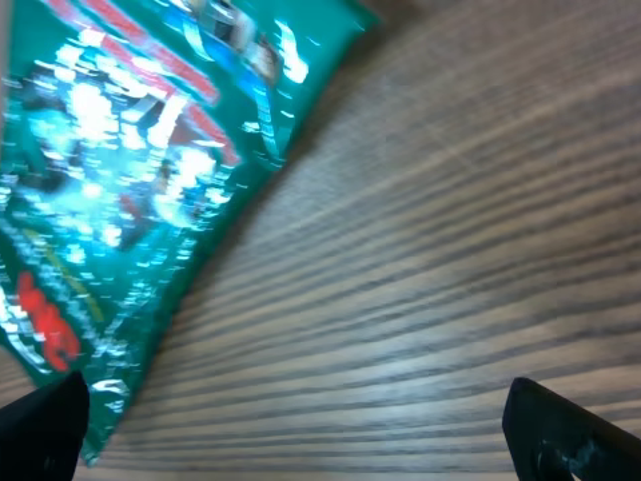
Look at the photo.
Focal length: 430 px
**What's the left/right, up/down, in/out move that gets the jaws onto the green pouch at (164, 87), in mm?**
45 mm to the left; 57 mm up; 83 mm forward

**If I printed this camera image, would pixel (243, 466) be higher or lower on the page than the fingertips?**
lower

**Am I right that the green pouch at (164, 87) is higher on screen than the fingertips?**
yes

